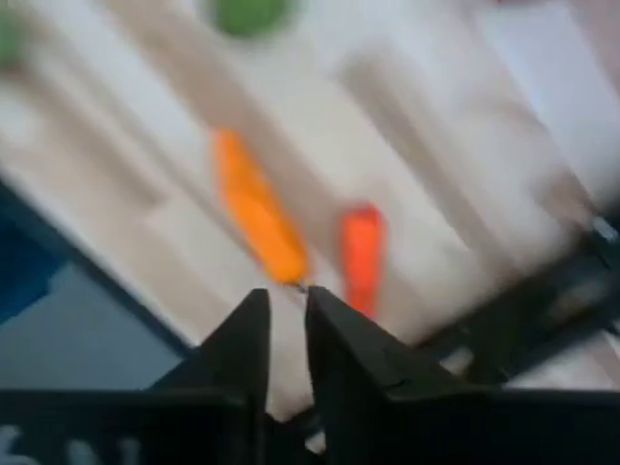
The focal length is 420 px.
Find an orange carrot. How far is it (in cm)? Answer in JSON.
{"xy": [256, 213], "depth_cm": 29.2}
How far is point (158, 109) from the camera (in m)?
0.300
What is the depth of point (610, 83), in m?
0.278
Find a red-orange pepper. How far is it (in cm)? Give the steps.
Position in the image: (362, 260)
Edge pixels: (341, 261), (381, 261)
Apparent size = 381 - 341 = 40 px
True size: about 3.0 cm
Depth = focal length * true size / apparent size = 420 * 3.0 / 40 = 31.5 cm
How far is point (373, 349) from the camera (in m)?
0.071
